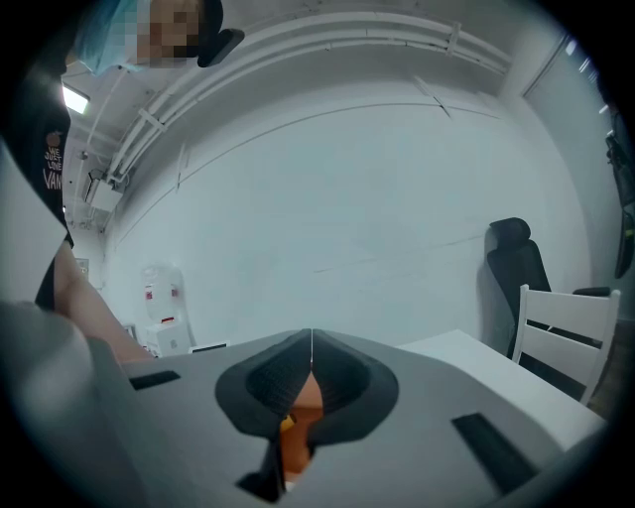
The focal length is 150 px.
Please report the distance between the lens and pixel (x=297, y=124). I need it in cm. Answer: 88.5cm
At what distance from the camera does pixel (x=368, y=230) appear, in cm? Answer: 73.1cm
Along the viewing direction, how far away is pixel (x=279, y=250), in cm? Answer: 81.3cm
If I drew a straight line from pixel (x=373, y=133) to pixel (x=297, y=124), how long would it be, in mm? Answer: 543mm
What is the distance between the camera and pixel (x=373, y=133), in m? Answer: 0.771m
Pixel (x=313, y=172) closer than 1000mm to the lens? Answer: yes
